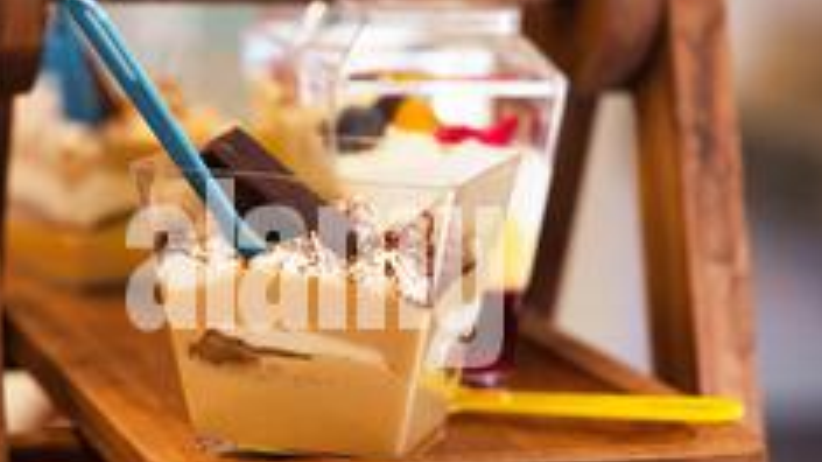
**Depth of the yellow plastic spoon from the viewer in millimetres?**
Looking through the camera, the yellow plastic spoon is about 640 mm away.

